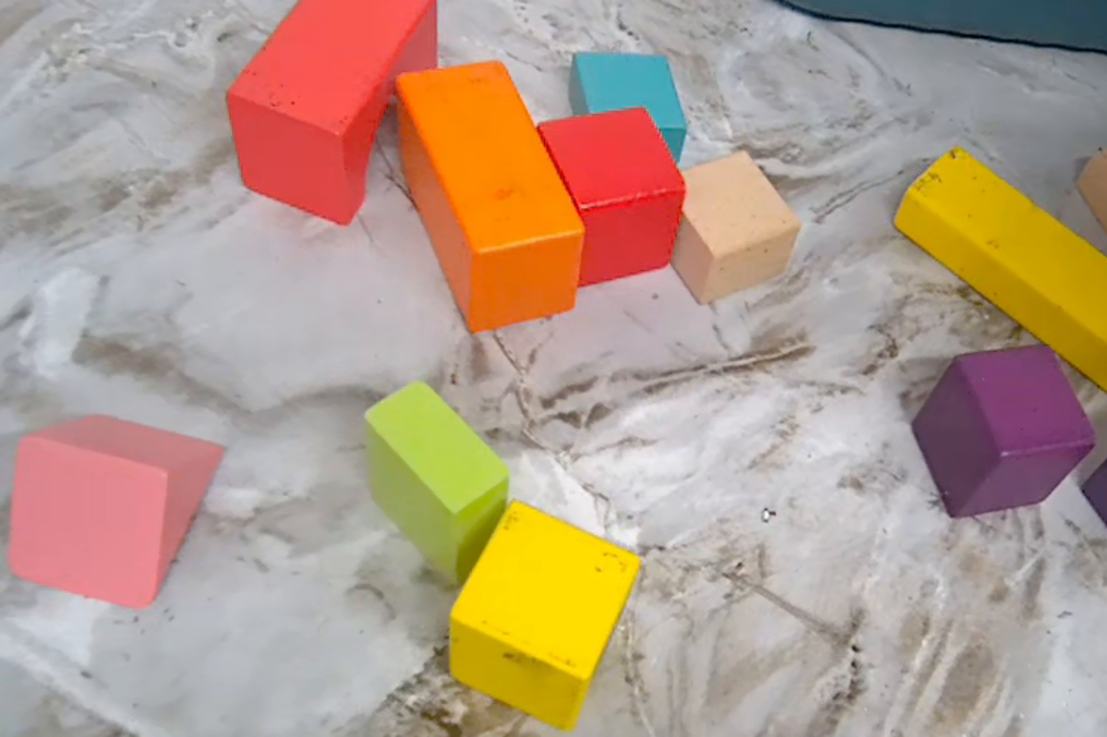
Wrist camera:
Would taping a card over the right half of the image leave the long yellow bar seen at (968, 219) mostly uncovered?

No

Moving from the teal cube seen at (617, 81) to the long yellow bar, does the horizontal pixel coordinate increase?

Yes

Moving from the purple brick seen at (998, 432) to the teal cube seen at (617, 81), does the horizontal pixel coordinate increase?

No

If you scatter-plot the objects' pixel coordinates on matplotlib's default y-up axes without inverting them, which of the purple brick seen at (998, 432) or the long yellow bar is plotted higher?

The purple brick

